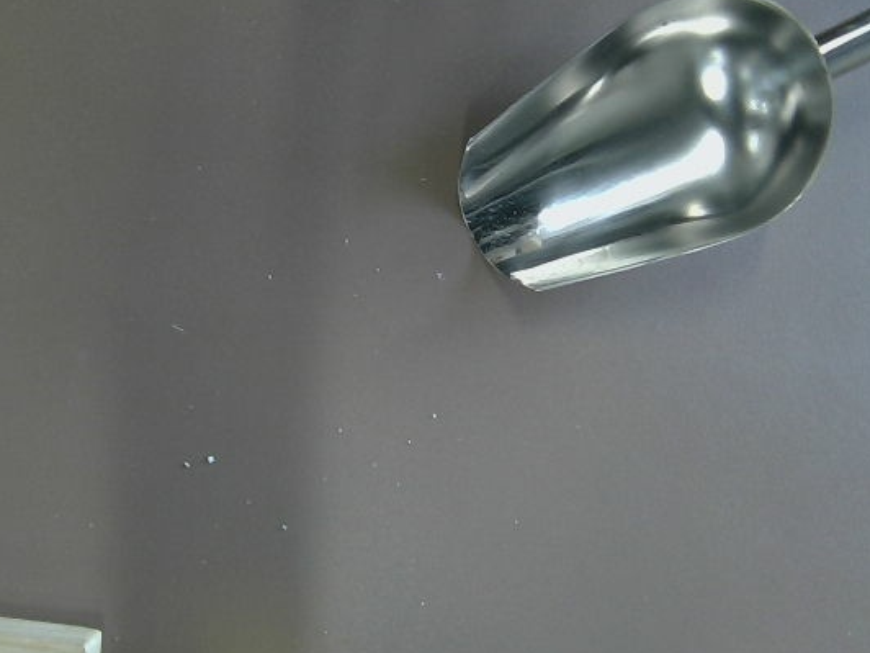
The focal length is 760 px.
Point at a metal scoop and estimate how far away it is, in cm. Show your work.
Location: (648, 135)
Opposite edges: (653, 7), (766, 220)
Size in the image = sqrt((766 - 653)^2 + (220 - 7)^2) = 241 px
Actual size: about 9.5 cm
Distance = focal length * actual size / size in the image = 760 * 9.5 / 241 = 30.0 cm
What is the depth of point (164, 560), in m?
0.344
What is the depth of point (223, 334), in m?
0.337
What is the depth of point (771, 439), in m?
0.344
